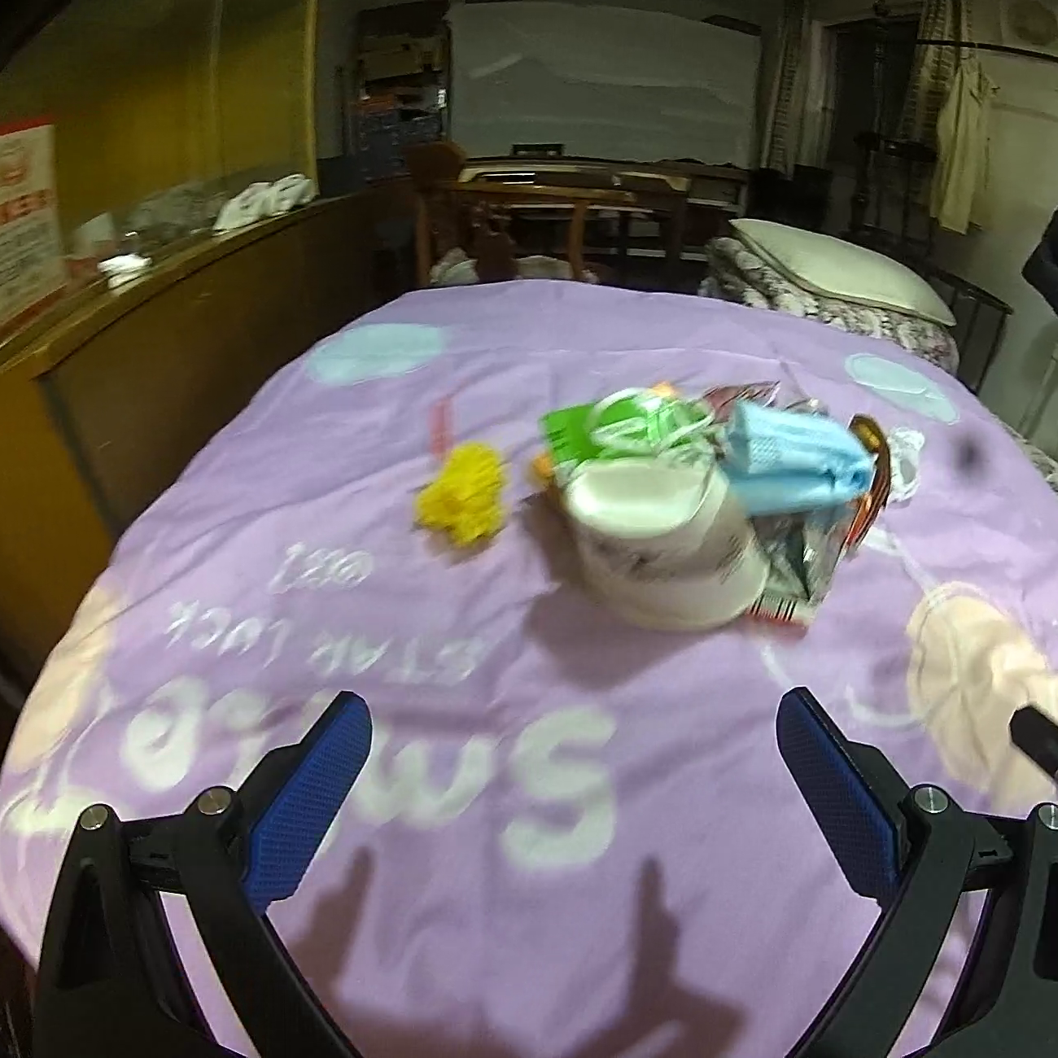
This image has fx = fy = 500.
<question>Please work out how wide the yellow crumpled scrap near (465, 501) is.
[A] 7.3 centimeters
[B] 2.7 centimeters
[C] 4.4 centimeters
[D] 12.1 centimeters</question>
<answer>C</answer>
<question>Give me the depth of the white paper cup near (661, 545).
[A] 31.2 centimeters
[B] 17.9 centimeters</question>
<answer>B</answer>
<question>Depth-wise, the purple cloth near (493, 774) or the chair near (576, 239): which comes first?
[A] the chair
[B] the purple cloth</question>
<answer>B</answer>
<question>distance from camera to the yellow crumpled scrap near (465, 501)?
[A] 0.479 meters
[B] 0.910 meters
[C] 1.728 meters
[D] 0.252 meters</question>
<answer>D</answer>
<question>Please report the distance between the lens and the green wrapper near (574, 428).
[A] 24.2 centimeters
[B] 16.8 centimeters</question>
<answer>A</answer>
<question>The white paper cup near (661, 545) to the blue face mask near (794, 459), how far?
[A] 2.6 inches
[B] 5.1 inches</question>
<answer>A</answer>
